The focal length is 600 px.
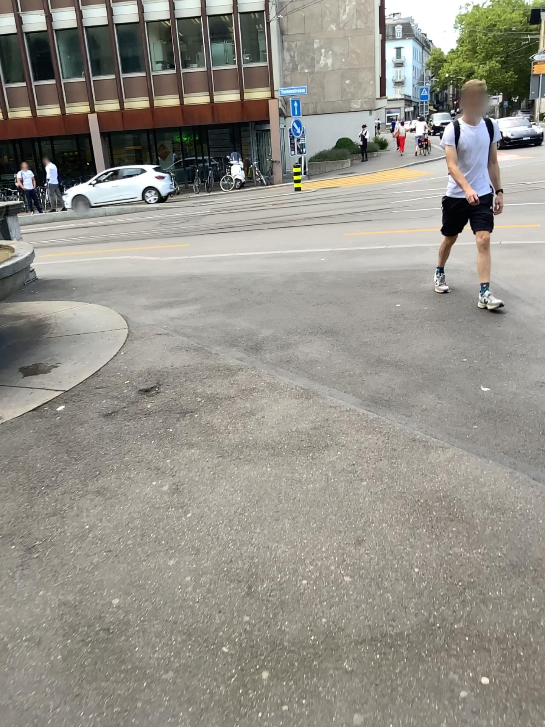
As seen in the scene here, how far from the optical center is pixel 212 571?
2287 millimetres

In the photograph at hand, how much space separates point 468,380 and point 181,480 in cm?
196

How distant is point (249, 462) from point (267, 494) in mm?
316

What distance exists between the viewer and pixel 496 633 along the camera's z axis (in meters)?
1.91

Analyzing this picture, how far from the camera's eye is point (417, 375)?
13.2 ft

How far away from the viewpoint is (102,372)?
4504 millimetres

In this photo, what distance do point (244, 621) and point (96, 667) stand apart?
0.48m

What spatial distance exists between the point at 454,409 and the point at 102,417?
2.12 metres

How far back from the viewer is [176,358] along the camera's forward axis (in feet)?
15.4

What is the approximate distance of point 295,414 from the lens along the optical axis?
3.58 m

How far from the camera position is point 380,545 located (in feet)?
7.74

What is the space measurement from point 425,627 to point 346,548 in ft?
1.56

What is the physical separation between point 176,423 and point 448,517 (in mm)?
1709

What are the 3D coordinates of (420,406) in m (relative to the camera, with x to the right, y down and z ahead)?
(0.88, 0.30, 3.56)

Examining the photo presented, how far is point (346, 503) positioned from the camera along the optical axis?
8.74 ft

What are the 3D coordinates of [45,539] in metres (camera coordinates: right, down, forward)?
(-0.95, 0.78, 2.55)

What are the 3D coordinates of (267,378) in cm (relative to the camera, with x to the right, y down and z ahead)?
(-3, 15, 418)

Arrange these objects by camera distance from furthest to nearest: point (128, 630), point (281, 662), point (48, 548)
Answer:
1. point (48, 548)
2. point (128, 630)
3. point (281, 662)

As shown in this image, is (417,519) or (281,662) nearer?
(281,662)

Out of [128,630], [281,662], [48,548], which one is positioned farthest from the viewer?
[48,548]

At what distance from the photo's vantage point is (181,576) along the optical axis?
2.26 m

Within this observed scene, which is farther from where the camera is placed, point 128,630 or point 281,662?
point 128,630
